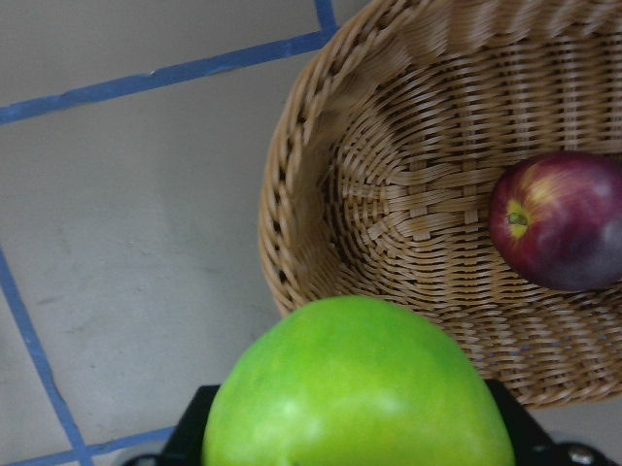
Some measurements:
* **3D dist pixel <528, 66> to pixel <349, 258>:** 0.161 metres
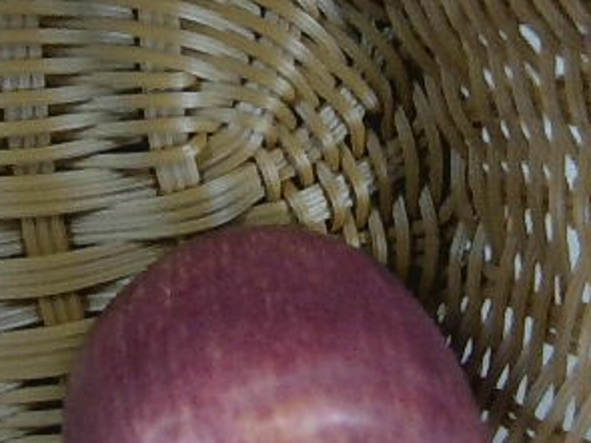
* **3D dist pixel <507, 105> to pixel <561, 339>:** 0.049 metres
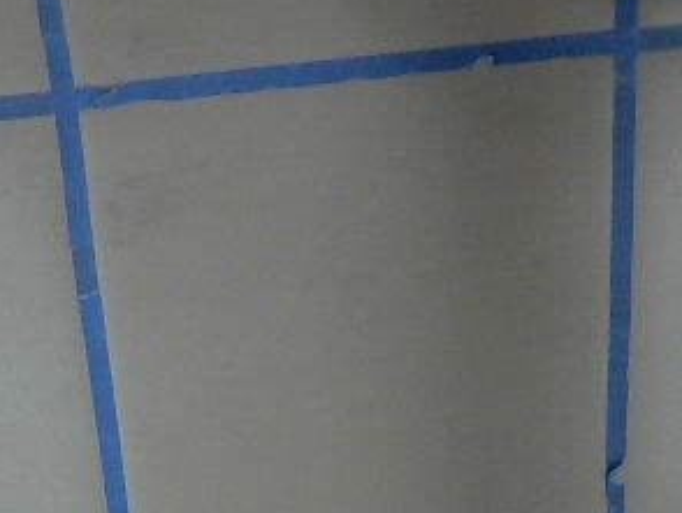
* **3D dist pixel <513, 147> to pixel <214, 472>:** 0.196 metres
